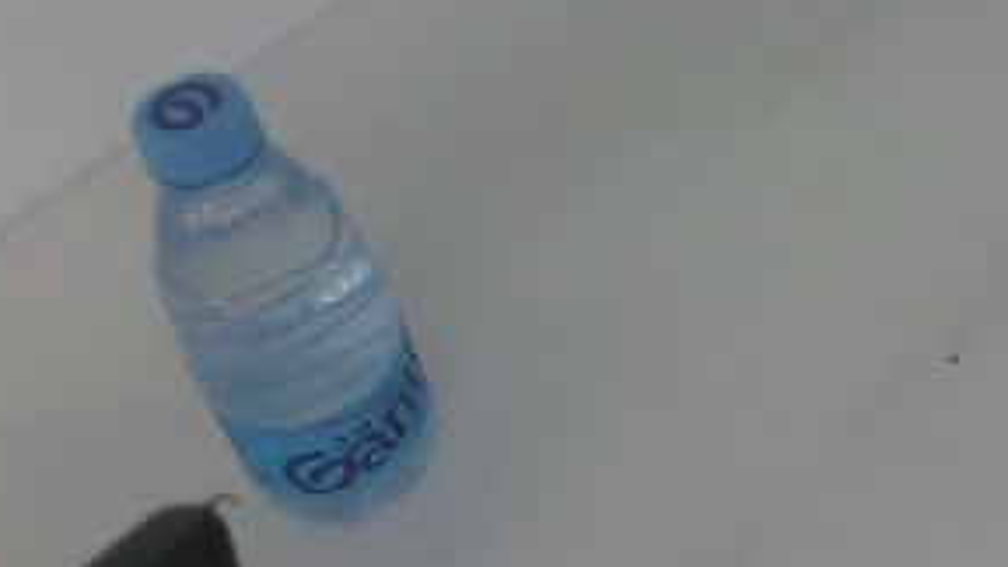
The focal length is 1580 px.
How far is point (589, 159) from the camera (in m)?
0.639
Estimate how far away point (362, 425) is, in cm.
48.0
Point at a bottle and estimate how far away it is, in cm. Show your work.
Pixel: (285, 320)
Edges: (180, 341), (365, 249)
Span in pixels = sqrt((365 - 180)**2 + (341 - 249)**2) = 207 px
True span ~ 5.7 cm
Distance = focal length * true span / span in pixels = 1580 * 5.7 / 207 = 43.5 cm
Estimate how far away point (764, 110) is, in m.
0.641
